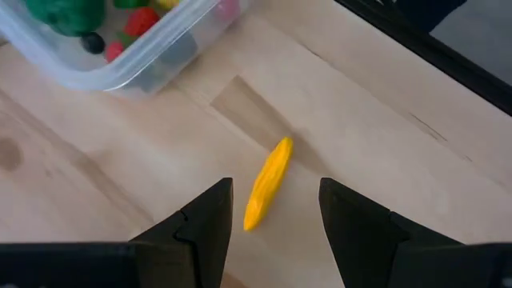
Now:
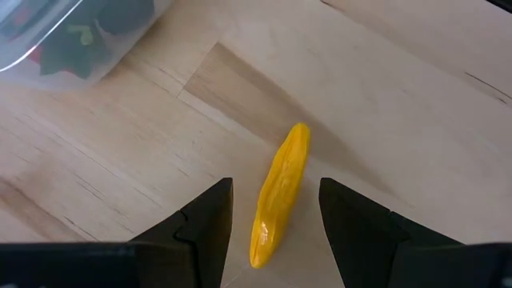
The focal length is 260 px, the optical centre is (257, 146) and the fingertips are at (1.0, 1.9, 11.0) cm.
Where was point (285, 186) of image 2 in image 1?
[271, 178]
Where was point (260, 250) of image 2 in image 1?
[251, 217]
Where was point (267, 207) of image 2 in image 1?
[258, 190]
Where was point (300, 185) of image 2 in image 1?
[282, 178]
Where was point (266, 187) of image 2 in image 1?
[259, 177]
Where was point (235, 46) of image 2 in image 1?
[249, 79]
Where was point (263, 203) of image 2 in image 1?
[256, 187]
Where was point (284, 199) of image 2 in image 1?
[270, 186]
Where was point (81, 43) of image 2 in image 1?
[153, 73]
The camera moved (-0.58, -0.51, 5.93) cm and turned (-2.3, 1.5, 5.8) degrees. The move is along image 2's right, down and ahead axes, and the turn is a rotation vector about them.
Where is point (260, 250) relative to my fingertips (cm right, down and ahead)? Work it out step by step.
Same point in image 1: (251, 217)
Lens distortion: small
Without the rotation = (251, 217) rotated by (2.3, -1.5, -5.8) degrees = (251, 207)
Shift in y = 207 - 250 = -43 px
Pixels from centre = 207 - 146 = 61 px
Depth = (focal length × move down - pixels from centre × move ahead) / shift = (260 × (-0.51) - 61 × 5.93) / (-43) = (-132.6 - 361.73) / (-43) = -494.33 / (-43) = 11.5 cm
Right of the camera = (x - centre x) × depth / focal length = (260 - 257) × 11.5 / 260 = 0.1 cm
Down from the camera = (y - centre y) × depth / focal length = (250 - 146) × 11.5 / 260 = 4.6 cm
From the fingertips = (right, down, depth) - fingertips = (0.1, 4.6, 11.5) - (1.0, 1.9, 11.0) = (-0.9, 2.7, 0.5) cm
Between the fingers? no
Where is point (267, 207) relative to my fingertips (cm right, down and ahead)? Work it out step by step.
Same point in image 1: (258, 190)
Lens distortion: small
Without the rotation = (258, 190) rotated by (2.3, -1.5, -5.8) degrees = (255, 179)
Shift in y = 179 - 207 = -28 px
Pixels from centre = 179 - 146 = 33 px
Depth = (focal length × move down - pixels from centre × move ahead) / shift = (260 × (-0.51) - 33 × 5.93) / (-28) = (-132.6 - 195.69) / (-28) = -328.29 / (-28) = 11.7 cm
Right of the camera = (x - centre x) × depth / focal length = (267 - 257) × 11.7 / 260 = 0.5 cm
Down from the camera = (y - centre y) × depth / focal length = (207 - 146) × 11.7 / 260 = 2.7 cm
From the fingertips = (right, down, depth) - fingertips = (0.5, 2.7, 11.7) - (1.0, 1.9, 11.0) = (-0.5, 0.8, 0.7) cm
Between the fingers? maybe
